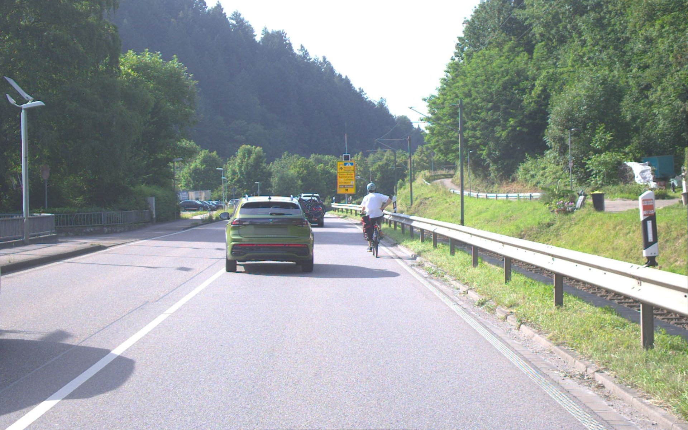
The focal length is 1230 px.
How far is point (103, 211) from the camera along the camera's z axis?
165ft

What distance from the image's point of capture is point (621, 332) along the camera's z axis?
12450 mm

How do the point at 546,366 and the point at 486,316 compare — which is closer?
the point at 546,366

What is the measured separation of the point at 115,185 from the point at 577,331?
147 feet

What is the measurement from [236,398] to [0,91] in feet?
138

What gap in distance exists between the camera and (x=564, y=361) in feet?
37.1

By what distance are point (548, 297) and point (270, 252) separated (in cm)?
757

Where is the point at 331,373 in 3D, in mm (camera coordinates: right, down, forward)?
(-87, 1389, 10522)

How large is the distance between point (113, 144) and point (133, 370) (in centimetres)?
4012

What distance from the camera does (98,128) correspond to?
163 ft

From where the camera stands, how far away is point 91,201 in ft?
184

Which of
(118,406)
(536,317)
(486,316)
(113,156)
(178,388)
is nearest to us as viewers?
(118,406)

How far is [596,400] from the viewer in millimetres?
9140

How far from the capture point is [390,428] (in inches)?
317

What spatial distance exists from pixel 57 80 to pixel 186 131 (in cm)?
2170

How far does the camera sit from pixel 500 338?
43.0ft

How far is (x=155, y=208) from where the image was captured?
183 ft

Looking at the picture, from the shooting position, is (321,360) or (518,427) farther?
(321,360)

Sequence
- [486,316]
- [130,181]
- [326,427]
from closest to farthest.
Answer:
[326,427] < [486,316] < [130,181]

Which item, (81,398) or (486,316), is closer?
(81,398)

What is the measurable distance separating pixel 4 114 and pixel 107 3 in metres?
7.48

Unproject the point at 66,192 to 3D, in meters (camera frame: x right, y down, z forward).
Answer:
(-11.70, -0.75, 52.23)

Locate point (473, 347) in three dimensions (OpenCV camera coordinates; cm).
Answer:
(133, 137, 1237)
